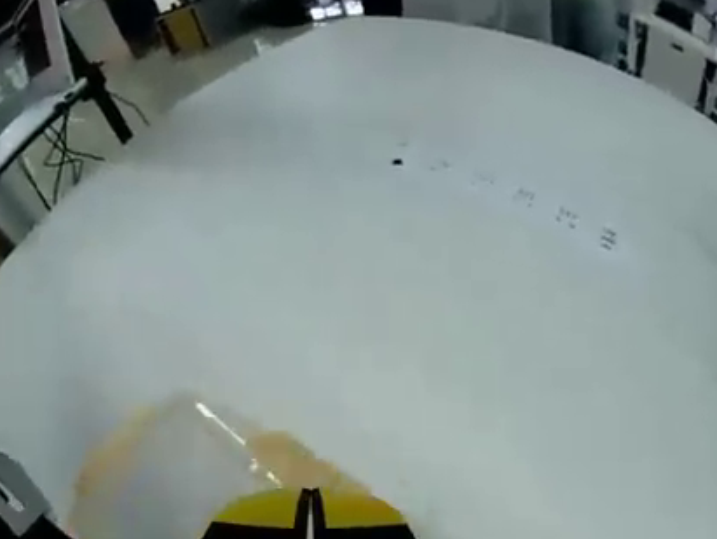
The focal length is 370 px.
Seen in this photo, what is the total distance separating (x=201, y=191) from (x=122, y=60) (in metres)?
5.93

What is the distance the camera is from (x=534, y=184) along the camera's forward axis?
12.66 inches

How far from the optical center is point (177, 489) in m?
0.18

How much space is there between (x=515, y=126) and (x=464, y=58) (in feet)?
0.85

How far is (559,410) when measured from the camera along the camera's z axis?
7.54 inches

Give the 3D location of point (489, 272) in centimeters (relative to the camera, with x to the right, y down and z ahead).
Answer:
(9.7, 0.0, 26.2)

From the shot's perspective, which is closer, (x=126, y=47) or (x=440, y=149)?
(x=440, y=149)

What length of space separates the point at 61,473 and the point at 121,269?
21.3cm

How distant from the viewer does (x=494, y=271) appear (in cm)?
26.2

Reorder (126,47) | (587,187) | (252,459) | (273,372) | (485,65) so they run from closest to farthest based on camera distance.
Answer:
(252,459)
(273,372)
(587,187)
(485,65)
(126,47)

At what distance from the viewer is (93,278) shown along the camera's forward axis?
0.33 m

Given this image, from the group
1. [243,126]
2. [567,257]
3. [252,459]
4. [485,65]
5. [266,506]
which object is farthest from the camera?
[485,65]

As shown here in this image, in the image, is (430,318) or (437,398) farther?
(430,318)

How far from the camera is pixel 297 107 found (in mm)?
481

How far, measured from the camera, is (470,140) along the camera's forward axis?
376mm

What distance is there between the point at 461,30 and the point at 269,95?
49.4cm

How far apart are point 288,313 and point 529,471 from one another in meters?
0.19

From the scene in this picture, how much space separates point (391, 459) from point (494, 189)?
24.8cm

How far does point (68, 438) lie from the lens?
0.684 feet

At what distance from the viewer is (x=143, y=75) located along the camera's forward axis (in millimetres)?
3851

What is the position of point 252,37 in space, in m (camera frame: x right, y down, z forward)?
(-1.180, -2.994, 3.870)

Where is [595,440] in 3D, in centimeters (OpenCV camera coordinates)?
(15.1, 9.5, 17.5)
